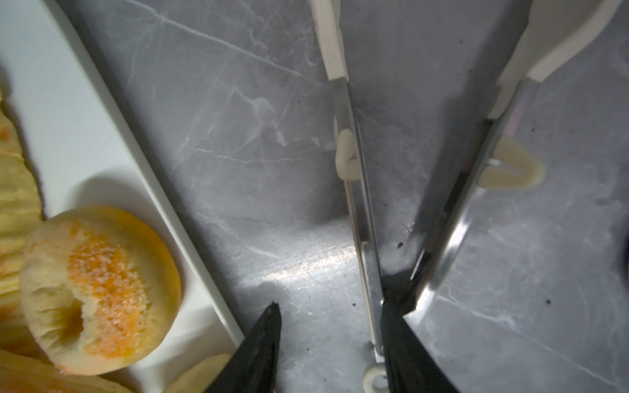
Rotating the image by a full turn, which half holds the round bun located at (101,284), left or right? Answer: Left.
Would lifting the white tray located at (88,162) straight up in the picture leave it on the right side of the image? Answer: No.
